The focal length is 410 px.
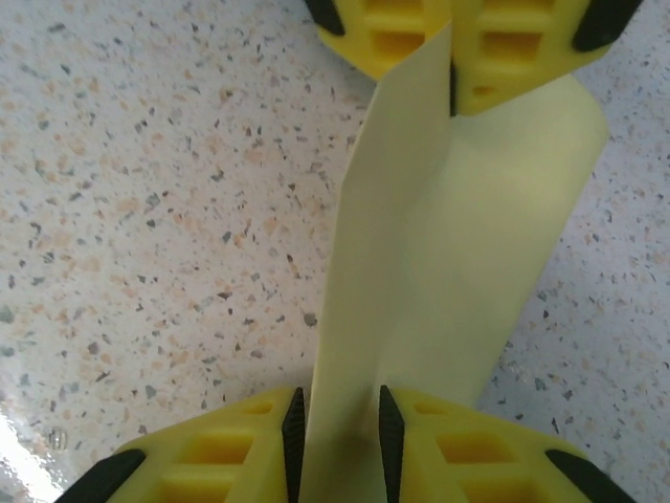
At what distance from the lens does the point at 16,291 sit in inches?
3.69

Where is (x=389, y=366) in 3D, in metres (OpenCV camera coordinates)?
(0.014, 0.029, 0.109)

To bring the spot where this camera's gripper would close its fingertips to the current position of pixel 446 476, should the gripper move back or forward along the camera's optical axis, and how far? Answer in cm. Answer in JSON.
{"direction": "back", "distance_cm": 3.7}

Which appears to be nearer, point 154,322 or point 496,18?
point 496,18

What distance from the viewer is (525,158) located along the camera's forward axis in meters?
0.13

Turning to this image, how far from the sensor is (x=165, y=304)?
101 millimetres

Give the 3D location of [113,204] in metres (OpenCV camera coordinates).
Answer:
(-0.057, -0.013, 0.103)

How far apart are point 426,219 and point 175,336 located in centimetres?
7.5

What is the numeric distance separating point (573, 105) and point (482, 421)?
0.403 ft

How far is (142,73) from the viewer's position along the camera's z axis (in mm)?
113

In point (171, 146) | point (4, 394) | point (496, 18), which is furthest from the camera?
point (171, 146)

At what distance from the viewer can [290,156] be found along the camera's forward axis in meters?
0.12

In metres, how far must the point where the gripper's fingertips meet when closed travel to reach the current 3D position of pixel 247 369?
0.03

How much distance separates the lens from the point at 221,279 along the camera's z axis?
0.346 ft

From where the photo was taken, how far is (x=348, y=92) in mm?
127

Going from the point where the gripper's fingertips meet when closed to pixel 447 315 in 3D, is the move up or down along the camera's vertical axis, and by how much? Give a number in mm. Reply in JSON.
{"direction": "up", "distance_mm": 17}

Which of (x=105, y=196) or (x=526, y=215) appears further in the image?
(x=526, y=215)

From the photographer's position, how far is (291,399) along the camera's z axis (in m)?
0.08

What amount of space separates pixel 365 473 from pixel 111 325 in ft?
0.24

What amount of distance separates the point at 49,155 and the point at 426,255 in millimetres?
103

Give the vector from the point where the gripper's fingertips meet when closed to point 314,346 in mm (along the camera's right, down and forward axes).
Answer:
(-7, -11, 14)

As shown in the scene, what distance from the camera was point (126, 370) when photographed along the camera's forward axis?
3.76 inches

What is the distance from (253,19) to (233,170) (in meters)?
0.05

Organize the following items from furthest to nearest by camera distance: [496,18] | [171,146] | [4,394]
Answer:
1. [171,146]
2. [4,394]
3. [496,18]

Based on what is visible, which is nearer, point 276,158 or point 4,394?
point 4,394

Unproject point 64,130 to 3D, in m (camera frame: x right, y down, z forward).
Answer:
(-0.070, -0.032, 0.105)

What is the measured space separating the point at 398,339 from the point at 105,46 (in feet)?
0.37
